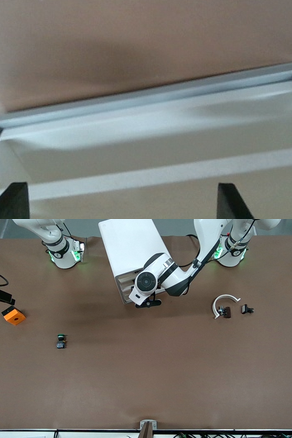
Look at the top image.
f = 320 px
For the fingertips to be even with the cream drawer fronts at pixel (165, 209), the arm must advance 6.6 centimetres.
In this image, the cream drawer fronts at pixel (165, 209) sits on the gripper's right.
